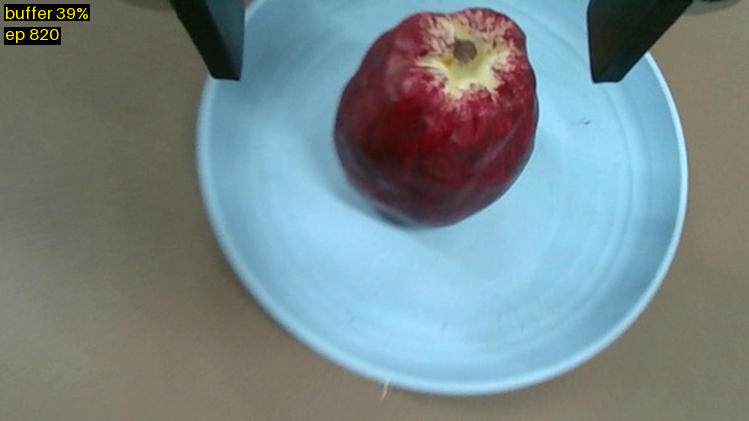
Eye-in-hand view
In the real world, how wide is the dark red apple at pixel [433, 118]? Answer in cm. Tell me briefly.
Looks like 6.8 centimeters.

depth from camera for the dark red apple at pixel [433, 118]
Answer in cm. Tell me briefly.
Estimated at 17.4 centimeters.

